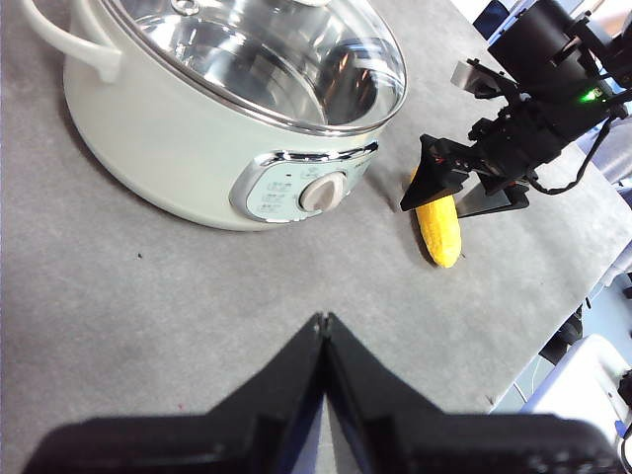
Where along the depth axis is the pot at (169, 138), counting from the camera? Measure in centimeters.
28.2
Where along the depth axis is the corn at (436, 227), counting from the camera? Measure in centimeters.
47.0
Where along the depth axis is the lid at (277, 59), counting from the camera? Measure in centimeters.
44.4
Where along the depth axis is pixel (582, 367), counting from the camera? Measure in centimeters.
50.6
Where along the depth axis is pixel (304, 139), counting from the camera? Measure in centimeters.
28.0
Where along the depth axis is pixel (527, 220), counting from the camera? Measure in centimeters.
62.0
